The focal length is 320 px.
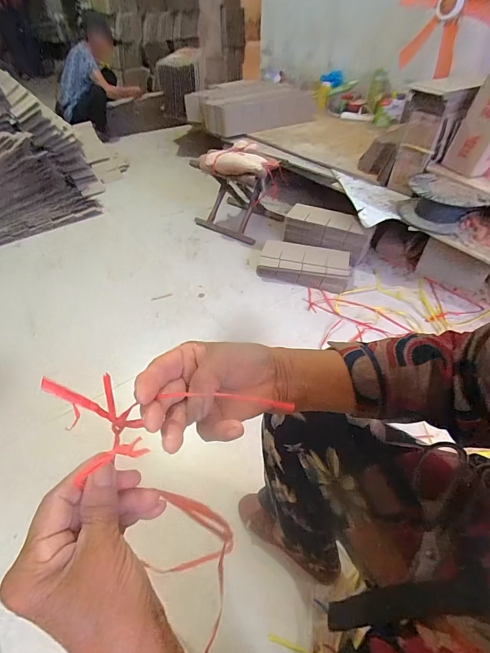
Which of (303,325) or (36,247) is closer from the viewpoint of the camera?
(303,325)

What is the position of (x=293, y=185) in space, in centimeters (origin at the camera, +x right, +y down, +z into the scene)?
(22.9, -67.1, 156.4)

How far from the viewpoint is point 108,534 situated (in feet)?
0.622

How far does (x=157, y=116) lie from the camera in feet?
7.881

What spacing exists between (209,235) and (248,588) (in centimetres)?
129.7

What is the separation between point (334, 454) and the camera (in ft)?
1.259

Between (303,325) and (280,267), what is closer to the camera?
(303,325)

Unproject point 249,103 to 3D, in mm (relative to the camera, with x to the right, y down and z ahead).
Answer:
(21, -1165, 1722)

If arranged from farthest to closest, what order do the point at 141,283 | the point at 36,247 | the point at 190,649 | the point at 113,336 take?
the point at 36,247 > the point at 141,283 > the point at 113,336 > the point at 190,649

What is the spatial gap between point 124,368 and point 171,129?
2.233 metres

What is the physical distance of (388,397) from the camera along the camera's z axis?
0.300 metres

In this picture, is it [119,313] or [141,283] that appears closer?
[119,313]

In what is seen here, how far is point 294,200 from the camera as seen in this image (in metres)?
1.628

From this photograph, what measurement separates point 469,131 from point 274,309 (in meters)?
0.827

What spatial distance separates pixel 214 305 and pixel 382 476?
0.898m

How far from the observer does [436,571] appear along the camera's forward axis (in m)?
0.320

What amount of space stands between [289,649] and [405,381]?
60.1 cm

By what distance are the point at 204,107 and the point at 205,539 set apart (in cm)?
185.5

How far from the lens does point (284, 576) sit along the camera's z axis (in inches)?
25.27

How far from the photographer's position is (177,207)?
1.702 metres

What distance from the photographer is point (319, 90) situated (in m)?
1.935

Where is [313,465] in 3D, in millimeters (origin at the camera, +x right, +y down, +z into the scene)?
(83, 169, 392)

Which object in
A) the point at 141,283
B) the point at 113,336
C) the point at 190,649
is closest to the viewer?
the point at 190,649
